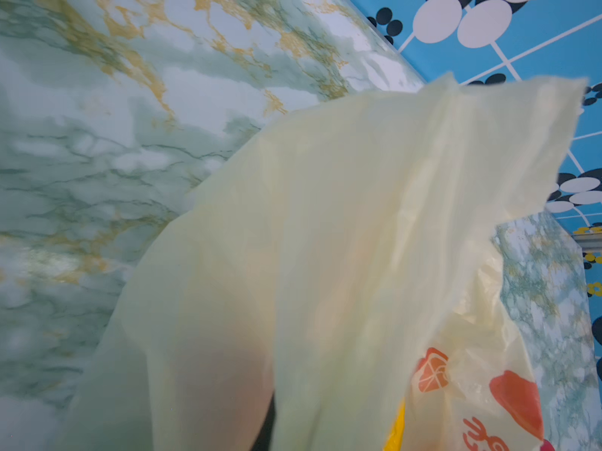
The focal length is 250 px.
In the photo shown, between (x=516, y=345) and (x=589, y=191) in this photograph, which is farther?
(x=589, y=191)

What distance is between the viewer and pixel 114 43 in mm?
148

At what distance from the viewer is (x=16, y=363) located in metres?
0.115

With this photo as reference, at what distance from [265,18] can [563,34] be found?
14.58 inches

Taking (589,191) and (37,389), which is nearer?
(37,389)

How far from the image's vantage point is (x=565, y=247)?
0.606 meters

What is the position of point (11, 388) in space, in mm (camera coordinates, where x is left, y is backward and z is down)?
(131, -114, 69)

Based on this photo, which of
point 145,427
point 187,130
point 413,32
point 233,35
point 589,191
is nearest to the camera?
point 145,427

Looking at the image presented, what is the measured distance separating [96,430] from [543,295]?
0.658 m

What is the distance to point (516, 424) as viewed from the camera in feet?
0.576

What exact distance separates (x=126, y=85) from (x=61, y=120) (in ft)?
0.130

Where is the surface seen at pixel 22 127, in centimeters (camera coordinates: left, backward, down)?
(14.3, -12.3, -4.7)

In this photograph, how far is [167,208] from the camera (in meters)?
0.156

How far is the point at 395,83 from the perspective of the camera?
1.024 feet

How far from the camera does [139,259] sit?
145 mm

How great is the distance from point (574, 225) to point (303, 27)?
2.766 ft

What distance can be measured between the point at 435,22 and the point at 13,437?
50.2 centimetres

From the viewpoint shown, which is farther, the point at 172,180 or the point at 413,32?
the point at 413,32

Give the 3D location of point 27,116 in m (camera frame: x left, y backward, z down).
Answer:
(0.142, -0.124, -0.053)

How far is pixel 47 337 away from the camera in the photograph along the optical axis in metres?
0.122

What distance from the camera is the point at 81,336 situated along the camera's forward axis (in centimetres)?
12.9

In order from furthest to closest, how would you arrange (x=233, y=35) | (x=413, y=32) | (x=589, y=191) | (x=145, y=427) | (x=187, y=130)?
(x=589, y=191), (x=413, y=32), (x=233, y=35), (x=187, y=130), (x=145, y=427)

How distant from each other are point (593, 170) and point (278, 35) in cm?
65.4
